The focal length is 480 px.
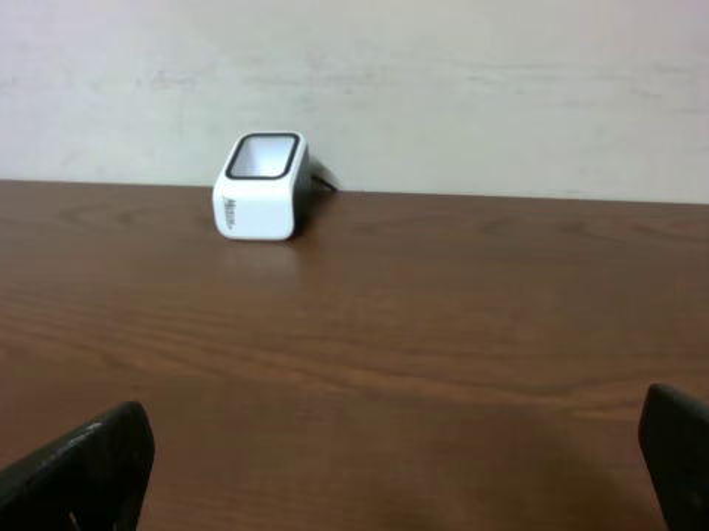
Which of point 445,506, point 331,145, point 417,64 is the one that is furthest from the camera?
point 331,145

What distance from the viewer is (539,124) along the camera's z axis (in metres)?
0.522

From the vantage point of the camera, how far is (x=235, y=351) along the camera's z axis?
14.75 inches

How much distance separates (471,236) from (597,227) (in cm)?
13.5

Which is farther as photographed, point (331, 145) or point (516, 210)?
point (331, 145)

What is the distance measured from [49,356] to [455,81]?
0.465 metres

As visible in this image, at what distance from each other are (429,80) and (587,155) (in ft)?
0.651

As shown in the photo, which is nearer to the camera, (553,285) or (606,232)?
(553,285)

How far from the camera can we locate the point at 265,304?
16.75 inches

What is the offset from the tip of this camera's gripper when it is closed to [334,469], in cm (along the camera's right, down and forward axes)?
(-1.7, 8.4, 18.3)

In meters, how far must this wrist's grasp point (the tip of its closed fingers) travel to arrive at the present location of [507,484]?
0.200

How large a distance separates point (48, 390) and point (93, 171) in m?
0.446

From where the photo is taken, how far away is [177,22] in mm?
568

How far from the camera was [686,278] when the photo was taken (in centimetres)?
40.3

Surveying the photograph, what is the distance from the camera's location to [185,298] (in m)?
0.443

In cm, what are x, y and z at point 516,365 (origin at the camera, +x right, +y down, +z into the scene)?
(11.5, 7.1, 33.3)

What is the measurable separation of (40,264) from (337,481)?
1.388 feet

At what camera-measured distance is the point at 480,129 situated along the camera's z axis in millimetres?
541

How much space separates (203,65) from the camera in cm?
58.6

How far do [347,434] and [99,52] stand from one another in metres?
0.577

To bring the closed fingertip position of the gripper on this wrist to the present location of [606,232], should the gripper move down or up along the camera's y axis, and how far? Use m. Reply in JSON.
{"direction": "up", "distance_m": 0.069}

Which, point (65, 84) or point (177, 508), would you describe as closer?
point (177, 508)

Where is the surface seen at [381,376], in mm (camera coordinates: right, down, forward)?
(20, 78, 337)

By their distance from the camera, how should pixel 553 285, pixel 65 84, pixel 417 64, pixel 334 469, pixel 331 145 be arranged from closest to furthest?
pixel 334 469 < pixel 553 285 < pixel 417 64 < pixel 331 145 < pixel 65 84

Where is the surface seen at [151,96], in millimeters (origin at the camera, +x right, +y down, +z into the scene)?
(-257, -215, 624)

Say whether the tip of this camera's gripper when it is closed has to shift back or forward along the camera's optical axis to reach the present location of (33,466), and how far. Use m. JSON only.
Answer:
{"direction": "back", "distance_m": 0.026}

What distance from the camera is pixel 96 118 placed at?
661 millimetres
